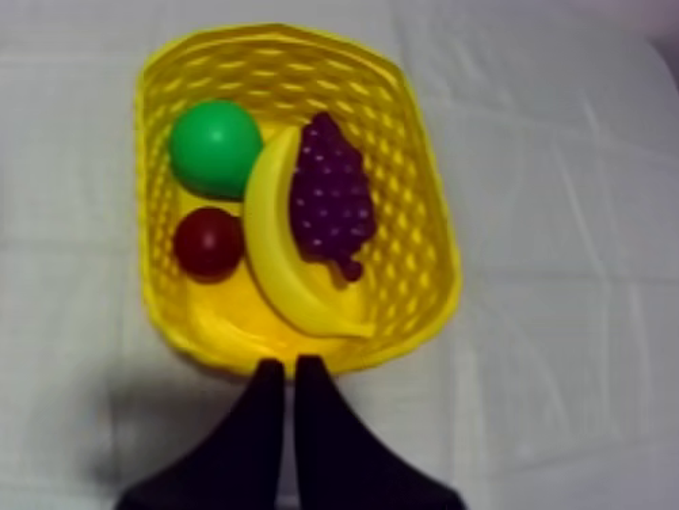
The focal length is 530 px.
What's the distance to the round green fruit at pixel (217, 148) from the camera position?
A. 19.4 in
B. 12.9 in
B
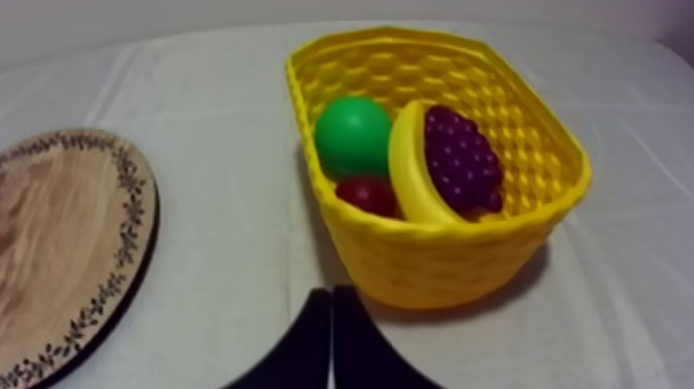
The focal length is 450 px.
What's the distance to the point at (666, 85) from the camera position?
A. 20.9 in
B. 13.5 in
A
